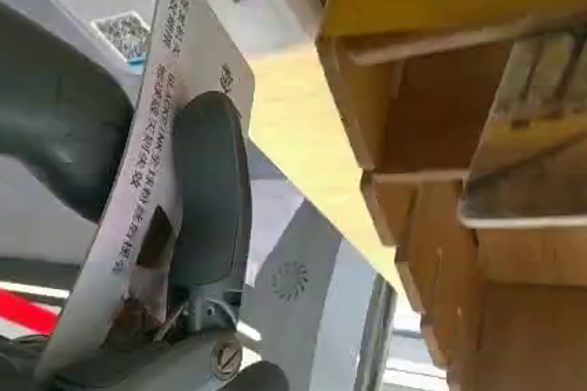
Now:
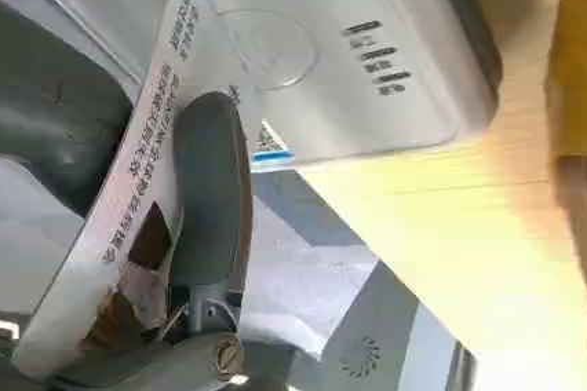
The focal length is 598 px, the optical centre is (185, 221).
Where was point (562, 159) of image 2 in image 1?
[322, 38]
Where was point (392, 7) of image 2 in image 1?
out of view
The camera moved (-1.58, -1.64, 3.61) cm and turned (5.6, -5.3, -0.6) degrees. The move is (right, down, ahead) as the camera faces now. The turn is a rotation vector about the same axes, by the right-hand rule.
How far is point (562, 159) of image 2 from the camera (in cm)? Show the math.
In image 1: (322, 38)
Lens distortion: small
Without the rotation = (322, 38) rotated by (-5.6, 5.3, 0.6) degrees = (379, 98)
Parallax in x = 379 - 562 = -183 px
Pixels from centre = 379 - 185 = 194 px
Depth = (focal length * move right - pixels from centre * move ahead) / parallax = (598 * (-1.58) - 194 * 3.61) / (-183) = (-944.84 - 700.34) / (-183) = -1645.18 / (-183) = 9.0 cm
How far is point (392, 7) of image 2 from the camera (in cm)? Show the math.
In image 1: out of view, so can't triangulate
Depth by eye ~ 11.8 cm
